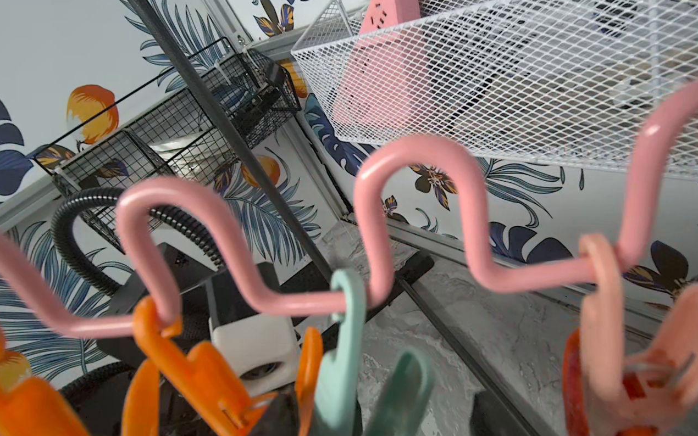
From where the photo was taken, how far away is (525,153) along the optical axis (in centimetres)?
24.3

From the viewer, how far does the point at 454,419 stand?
0.448 m

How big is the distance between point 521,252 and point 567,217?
0.127 meters

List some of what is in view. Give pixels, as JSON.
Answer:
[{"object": "thin pink arched plastic hanger", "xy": [410, 145]}]

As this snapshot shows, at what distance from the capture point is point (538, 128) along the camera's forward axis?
9.48 inches

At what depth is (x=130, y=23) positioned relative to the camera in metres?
0.639

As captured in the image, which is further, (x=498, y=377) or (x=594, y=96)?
(x=498, y=377)

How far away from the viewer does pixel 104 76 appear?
2.082ft

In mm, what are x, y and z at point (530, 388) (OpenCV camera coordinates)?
(219, 190, 427)

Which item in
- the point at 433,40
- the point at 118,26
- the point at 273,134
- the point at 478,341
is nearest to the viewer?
the point at 433,40

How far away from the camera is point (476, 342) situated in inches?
19.78

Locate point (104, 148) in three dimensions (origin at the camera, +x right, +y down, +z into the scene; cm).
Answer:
(-38.5, -10.5, 63.0)

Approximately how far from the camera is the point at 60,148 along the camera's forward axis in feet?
2.037

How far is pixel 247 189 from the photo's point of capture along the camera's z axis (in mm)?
814

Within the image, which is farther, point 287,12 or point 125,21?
point 125,21

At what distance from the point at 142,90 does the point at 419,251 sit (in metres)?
0.546

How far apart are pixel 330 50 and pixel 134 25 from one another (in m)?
0.476

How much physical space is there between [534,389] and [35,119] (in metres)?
0.780
